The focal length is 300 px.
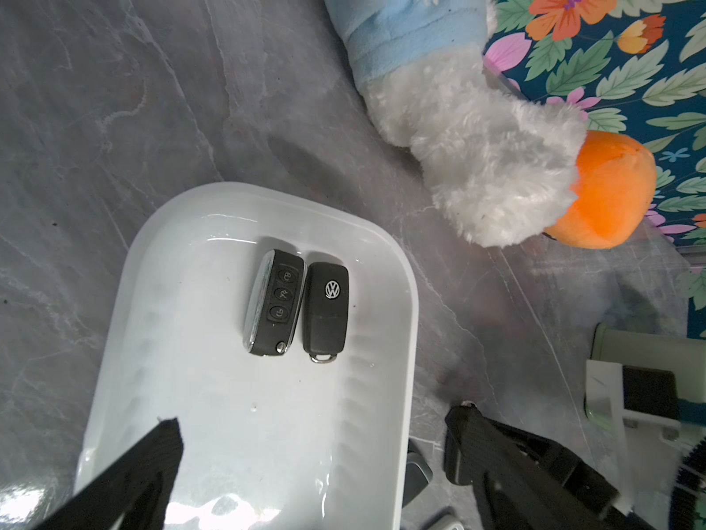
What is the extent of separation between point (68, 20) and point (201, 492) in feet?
0.93

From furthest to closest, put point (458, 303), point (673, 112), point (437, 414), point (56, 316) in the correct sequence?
1. point (673, 112)
2. point (458, 303)
3. point (437, 414)
4. point (56, 316)

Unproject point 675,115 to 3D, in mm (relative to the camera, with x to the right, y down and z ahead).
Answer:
(409, -178, 414)

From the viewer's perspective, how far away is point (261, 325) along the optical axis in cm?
18.8

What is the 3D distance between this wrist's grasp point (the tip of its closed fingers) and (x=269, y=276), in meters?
0.12

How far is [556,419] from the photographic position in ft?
1.25

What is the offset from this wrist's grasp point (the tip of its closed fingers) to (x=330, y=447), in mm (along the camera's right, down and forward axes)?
(-10, 81, 132)

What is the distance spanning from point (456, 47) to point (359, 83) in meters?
0.07

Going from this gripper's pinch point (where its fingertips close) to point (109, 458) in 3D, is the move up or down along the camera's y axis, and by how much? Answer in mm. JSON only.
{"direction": "down", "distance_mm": 28}

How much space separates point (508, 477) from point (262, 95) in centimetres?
24.7

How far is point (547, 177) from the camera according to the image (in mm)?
164

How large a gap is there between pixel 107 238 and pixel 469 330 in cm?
31.6

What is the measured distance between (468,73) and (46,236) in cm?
26.2

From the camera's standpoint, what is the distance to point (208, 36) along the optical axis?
0.20 m

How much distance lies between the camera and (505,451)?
0.241 ft

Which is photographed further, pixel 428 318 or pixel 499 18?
pixel 499 18

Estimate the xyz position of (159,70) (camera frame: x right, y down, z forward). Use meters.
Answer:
(-0.128, -0.121, 0.186)

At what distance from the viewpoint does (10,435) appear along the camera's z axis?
139 mm

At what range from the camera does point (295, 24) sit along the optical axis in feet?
0.78

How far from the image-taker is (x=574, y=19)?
0.34m

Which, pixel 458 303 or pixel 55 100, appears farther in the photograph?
pixel 458 303

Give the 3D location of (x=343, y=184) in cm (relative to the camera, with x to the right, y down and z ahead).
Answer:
(-0.9, -6.4, 25.2)

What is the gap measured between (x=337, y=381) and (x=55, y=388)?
0.17 meters

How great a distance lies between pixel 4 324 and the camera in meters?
0.14

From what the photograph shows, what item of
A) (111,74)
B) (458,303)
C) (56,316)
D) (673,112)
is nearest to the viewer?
(56,316)

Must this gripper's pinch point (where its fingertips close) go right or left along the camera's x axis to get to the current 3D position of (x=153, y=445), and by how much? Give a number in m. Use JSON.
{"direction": "left", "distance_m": 0.049}

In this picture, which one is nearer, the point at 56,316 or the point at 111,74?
the point at 56,316
